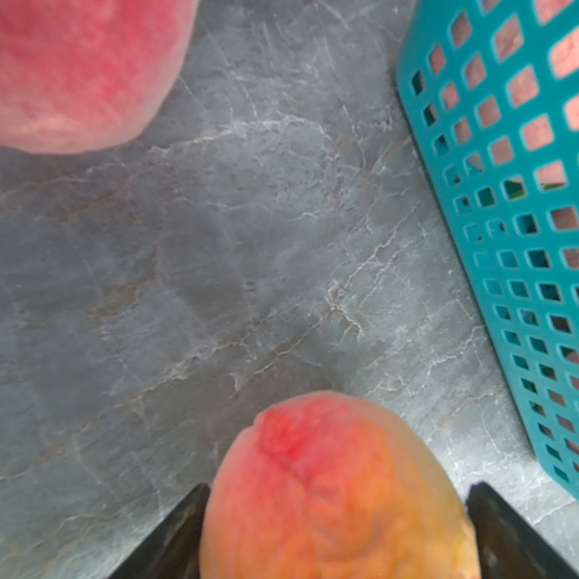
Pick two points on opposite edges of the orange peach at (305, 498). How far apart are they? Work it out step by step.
Physical span ≈ 5.6 cm
Edges: (210, 498), (459, 498)
Span in the image = 459 - 210 = 249 px
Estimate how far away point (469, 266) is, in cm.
13.9
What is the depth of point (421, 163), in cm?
14.2
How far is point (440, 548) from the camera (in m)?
0.067
